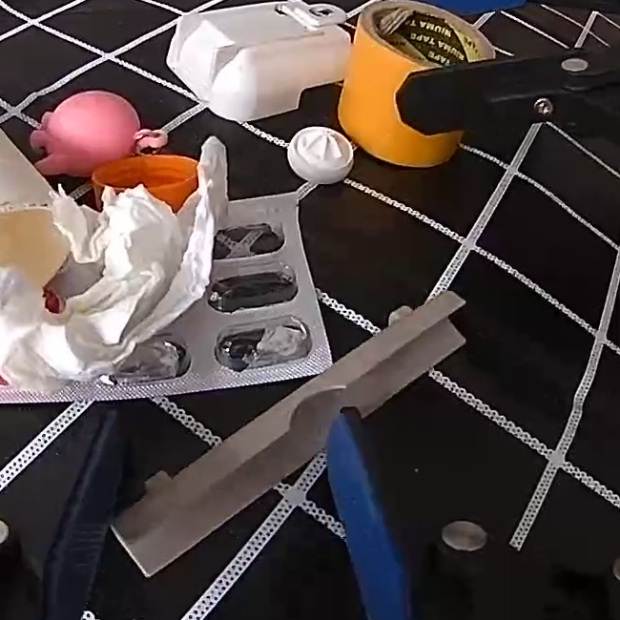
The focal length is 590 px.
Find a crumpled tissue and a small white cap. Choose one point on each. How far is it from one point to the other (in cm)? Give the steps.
Crumpled tissue: pixel (60, 324), depth ~ 10.5 cm
Small white cap: pixel (320, 153), depth ~ 17.7 cm
Difference across the image ~ 7.6 cm
Depth difference = 17.7 - 10.5 = 7.2 cm
Distance = sqrt(difference across the image**2 + depth difference**2) = sqrt(7.6**2 + 7.2**2) = 10.5 cm
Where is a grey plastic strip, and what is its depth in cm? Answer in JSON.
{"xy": [304, 401], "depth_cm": 12.8}
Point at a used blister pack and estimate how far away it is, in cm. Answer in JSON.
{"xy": [258, 295], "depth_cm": 14.8}
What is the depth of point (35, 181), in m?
0.127
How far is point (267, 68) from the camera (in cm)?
19.0
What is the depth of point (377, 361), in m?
0.137
